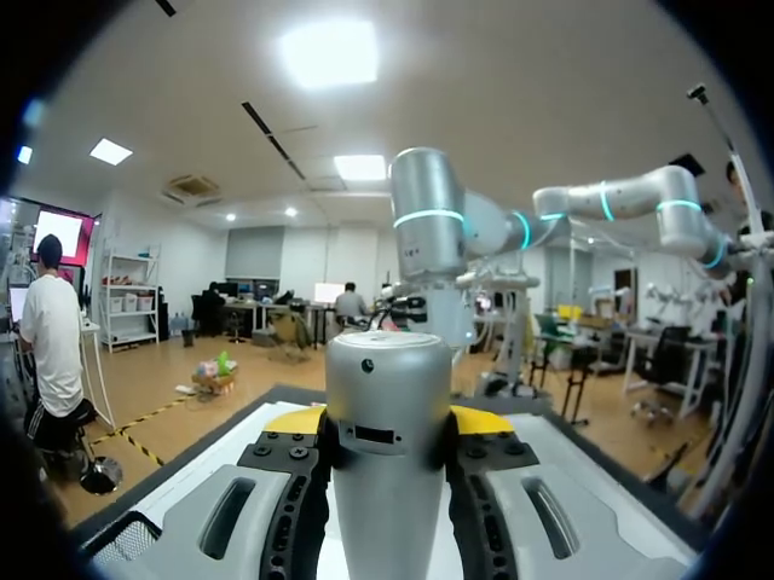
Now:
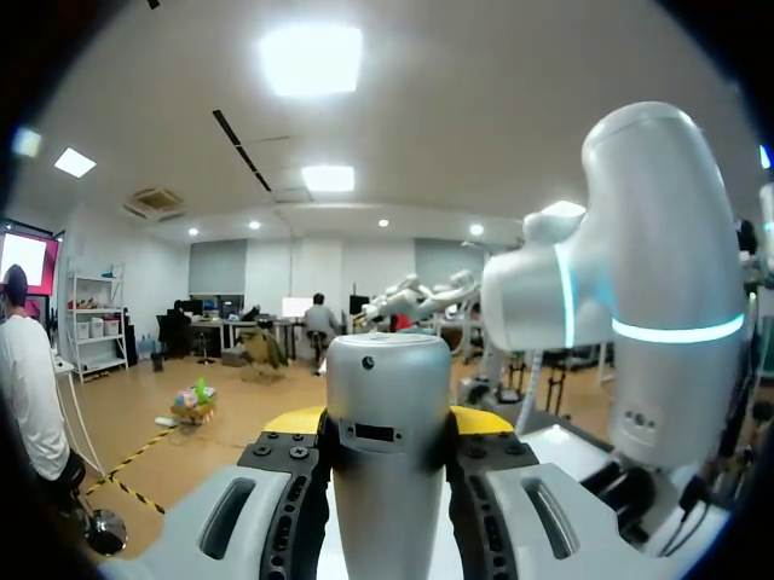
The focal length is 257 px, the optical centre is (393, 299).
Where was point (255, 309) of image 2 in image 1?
[289, 294]
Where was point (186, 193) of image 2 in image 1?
[222, 180]
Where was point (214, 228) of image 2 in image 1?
[251, 215]
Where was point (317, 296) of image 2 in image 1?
[348, 284]
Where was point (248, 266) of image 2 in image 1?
[285, 252]
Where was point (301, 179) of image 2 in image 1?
[334, 167]
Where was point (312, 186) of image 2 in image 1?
[345, 175]
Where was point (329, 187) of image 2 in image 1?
[362, 176]
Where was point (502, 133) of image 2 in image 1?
[528, 121]
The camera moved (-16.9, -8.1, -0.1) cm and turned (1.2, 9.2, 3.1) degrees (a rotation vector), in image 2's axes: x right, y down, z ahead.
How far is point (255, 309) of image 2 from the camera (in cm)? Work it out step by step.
Same point in image 1: (289, 294)
Lens distortion: too large to triangulate
Estimated depth ≈ 433.1 cm
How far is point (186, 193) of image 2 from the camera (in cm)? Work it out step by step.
Same point in image 1: (222, 180)
Lens distortion: too large to triangulate
Estimated depth ≈ 245.6 cm
